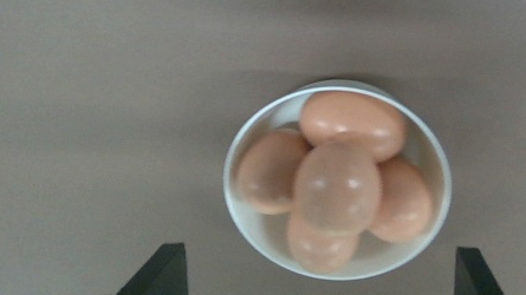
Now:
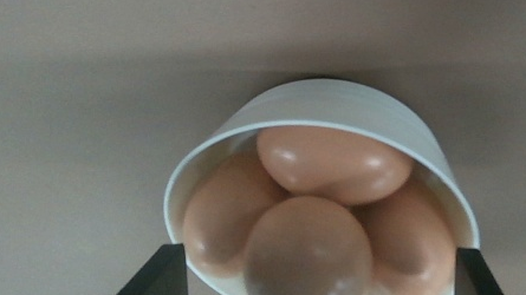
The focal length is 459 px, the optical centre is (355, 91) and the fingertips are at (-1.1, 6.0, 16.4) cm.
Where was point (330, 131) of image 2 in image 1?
[358, 96]
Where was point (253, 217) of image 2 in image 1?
[295, 162]
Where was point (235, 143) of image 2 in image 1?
[276, 123]
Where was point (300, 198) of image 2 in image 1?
[333, 144]
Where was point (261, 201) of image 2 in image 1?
[298, 153]
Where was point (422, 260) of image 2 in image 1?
[411, 205]
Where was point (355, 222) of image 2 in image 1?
[371, 163]
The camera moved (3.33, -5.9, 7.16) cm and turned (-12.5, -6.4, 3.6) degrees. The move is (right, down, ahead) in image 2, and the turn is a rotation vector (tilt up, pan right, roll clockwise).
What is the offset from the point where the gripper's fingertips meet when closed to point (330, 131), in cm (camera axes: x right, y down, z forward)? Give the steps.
Same point in image 1: (358, 96)
Lens distortion: small
With the camera's turn undone = (358, 96) rotated by (12.5, 6.4, -3.6) degrees = (407, -8)
Disparity in y = -8 - 131 = -139 px
Pixels from centre = -8 - 91 = -99 px
Depth = (focal length · move down - pixels from centre · move ahead) / disparity = (459 · (-5.9) - (-99) · 7.16) / (-139) = (-2708.1 - (-708.84)) / (-139) = -1999.26 / (-139) = 14.4 cm
Right of the camera = (x - centre x) · depth / focal length = (330 - 355) · 14.4 / 459 = -0.8 cm
Down from the camera = (y - centre y) · depth / focal length = (131 - 91) · 14.4 / 459 = 1.3 cm
From the fingertips = (right, down, depth) - fingertips = (-0.8, 1.3, 14.4) - (-1.1, 6.0, 16.4) = (0.3, -4.7, -2.0) cm
Would the fingertips close on that exact spot? no
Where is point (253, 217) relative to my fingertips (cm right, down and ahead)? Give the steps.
Same point in image 1: (295, 162)
Lens distortion: small
With the camera's turn undone = (295, 162) rotated by (12.5, 6.4, -3.6) degrees = (348, 63)
Disparity in y = 63 - 217 = -154 px
Pixels from centre = 63 - 91 = -28 px
Depth = (focal length · move down - pixels from centre · move ahead) / disparity = (459 · (-5.9) - (-28) · 7.16) / (-154) = (-2708.1 - (-200.48)) / (-154) = -2507.62 / (-154) = 16.3 cm
Right of the camera = (x - centre x) · depth / focal length = (253 - 355) · 16.3 / 459 = -3.6 cm
Down from the camera = (y - centre y) · depth / focal length = (217 - 91) · 16.3 / 459 = 4.5 cm
From the fingertips = (right, down, depth) - fingertips = (-3.6, 4.5, 16.3) - (-1.1, 6.0, 16.4) = (-2.5, -1.5, -0.1) cm
Would the fingertips close on that exact spot? maybe
